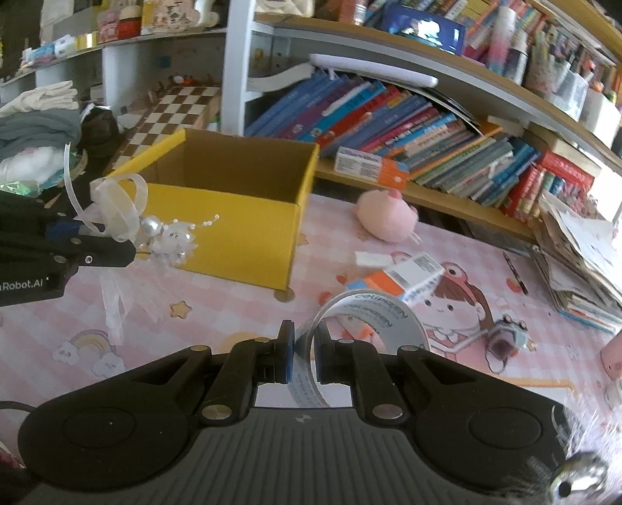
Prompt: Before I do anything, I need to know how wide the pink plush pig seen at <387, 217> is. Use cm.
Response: Approximately 10.4 centimeters.

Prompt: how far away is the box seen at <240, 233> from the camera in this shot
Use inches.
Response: 11.9 inches.

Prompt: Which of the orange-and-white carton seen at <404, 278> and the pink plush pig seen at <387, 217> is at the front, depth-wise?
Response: The orange-and-white carton is in front.

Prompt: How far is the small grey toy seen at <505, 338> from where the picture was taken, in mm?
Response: It's roughly 287 millimeters from the lens.

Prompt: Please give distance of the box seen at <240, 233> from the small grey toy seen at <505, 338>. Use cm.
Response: It's about 34.4 centimeters.

